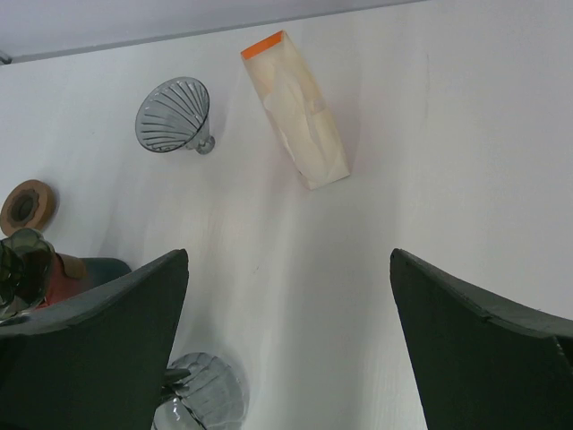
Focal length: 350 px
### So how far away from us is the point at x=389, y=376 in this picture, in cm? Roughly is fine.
About 35 cm.

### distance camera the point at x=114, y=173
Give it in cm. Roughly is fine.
About 55 cm.

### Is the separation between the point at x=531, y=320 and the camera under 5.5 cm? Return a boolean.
False

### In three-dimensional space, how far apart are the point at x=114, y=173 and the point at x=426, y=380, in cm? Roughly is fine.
About 56 cm.

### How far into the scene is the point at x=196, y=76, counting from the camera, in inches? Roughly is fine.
About 22 in.

